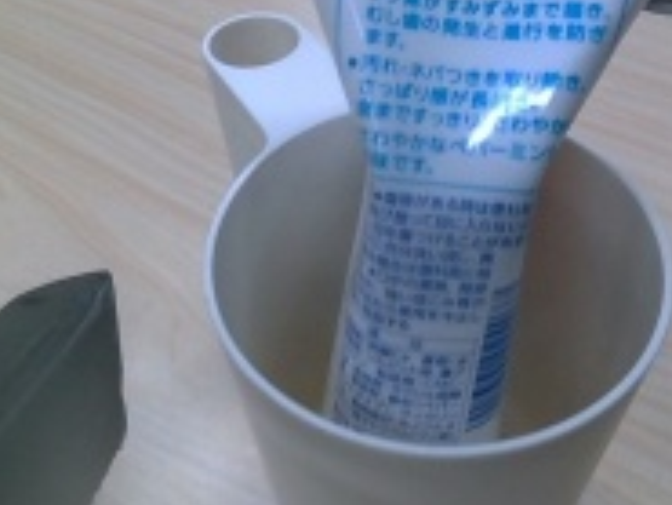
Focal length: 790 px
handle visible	1
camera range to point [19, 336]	8 cm
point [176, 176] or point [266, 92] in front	Point [266, 92]
